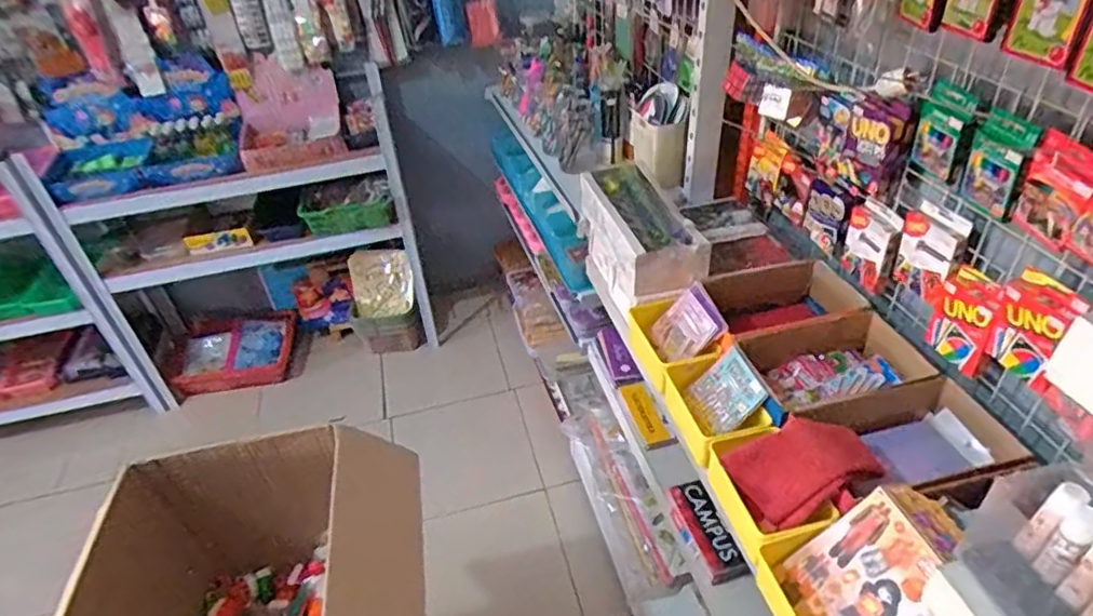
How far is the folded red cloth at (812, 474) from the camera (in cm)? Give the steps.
Opposite edges: (743, 501), (856, 433)
Actual size ≈ 16.7 cm
Apparent size = sqrt((856 - 743)^2 + (501 - 433)^2) = 132 px
Focal length ≈ 640 px
Distance = focal length * actual size / apparent size = 640 * 16.7 / 132 = 81.0 cm
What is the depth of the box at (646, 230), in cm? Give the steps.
Opposite edges: (599, 168), (670, 297)
Actual size ≈ 28.8 cm
Apparent size = sqrt((670 - 599)^2 + (297 - 168)^2) = 147 px
Distance = focal length * actual size / apparent size = 640 * 28.8 / 147 = 125.4 cm
